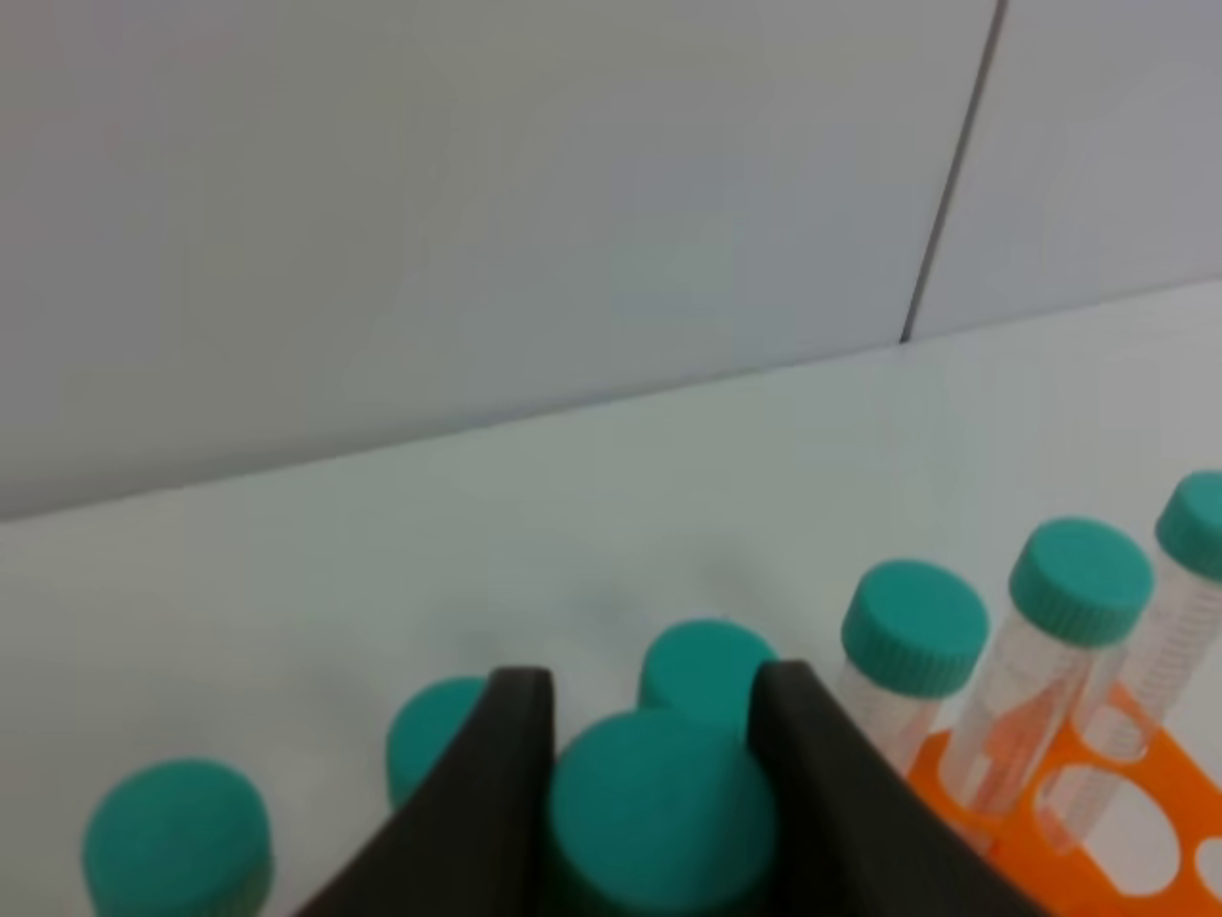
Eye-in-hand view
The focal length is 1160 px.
gripper opening for the cap seen at (913, 631) (cm) ... 1.8
est. distance the cap seen at (913, 631) to the test tube seen at (1079, 581) (cm) ... 3.2
the test tube seen at (1079, 581) range from camera (cm) ... 16.9
